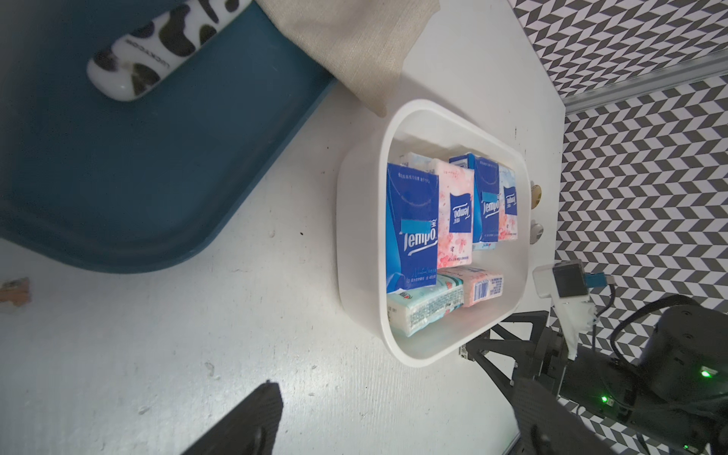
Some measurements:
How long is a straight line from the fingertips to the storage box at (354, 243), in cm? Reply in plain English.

Distance from the fingertips to the storage box at (354, 243): 8.9 cm.

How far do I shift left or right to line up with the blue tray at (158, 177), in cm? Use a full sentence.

The TCP must translate sideways to align with the blue tray at (158, 177), by 10.6 cm left.

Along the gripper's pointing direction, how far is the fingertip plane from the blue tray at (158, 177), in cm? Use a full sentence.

The blue tray at (158, 177) lies ahead of the gripper tips, along the gripper axis, by 5.8 cm.

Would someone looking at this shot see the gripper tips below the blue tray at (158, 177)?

Yes.

